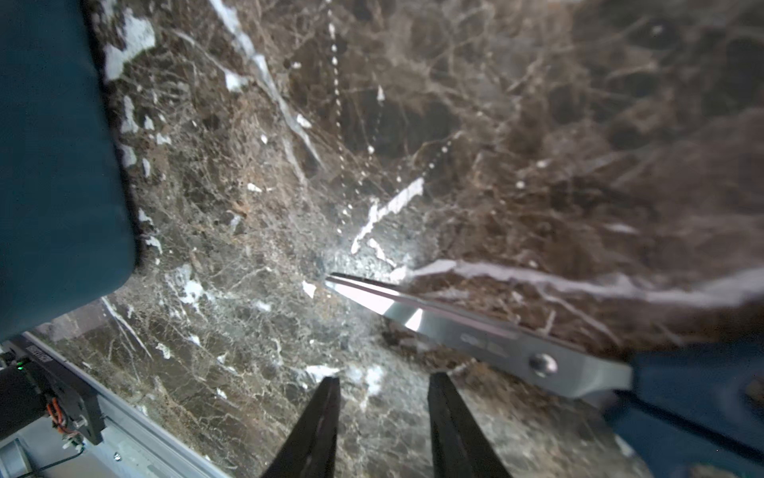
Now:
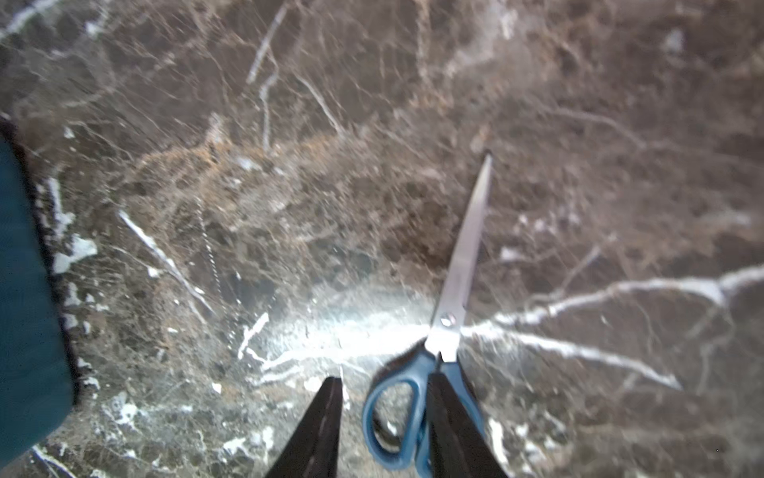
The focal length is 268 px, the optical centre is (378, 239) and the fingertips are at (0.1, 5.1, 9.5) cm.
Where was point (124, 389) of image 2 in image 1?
[188, 261]
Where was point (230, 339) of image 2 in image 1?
[342, 219]
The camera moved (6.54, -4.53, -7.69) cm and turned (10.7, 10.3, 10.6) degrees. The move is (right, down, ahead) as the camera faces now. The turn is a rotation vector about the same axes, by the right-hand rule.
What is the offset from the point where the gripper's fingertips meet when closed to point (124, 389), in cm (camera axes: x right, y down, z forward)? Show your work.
In image 1: (188, 261)
Lens distortion: small, but non-square pixels can throw off triangulation
Depth by eye: about 19.8 cm
Right of the camera: about -18.8 cm
Down from the camera: about 10.4 cm
Offset = (right, down, depth) - fingertips = (-18.8, 10.4, 19.8) - (0.1, 5.1, 9.5) = (-18.9, 5.3, 10.3) cm
If I closed now, would that point be between the fingertips? no
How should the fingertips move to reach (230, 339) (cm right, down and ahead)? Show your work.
In image 1: (342, 219)
Lens distortion: small
Corrected for the turn = (342, 219) rotated by (-10.7, -10.3, -10.6) degrees = (292, 281)
Disparity in x = 292 - 230 = 62 px
Pixels from centre = 292 - 378 = -86 px
Depth = (focal length * move right - pixels from centre * move ahead) / disparity = (268 * 6.54 - (-86) * (-7.69)) / 62 = (1752.72 - 661.34) / 62 = 1091.38 / 62 = 17.6 cm
Right of the camera: about -9.7 cm
Down from the camera: about 6.1 cm
Offset = (right, down, depth) - fingertips = (-9.7, 6.1, 17.6) - (0.1, 5.1, 9.5) = (-9.8, 1.0, 8.1) cm
If I closed now, would that point be between the fingertips? no
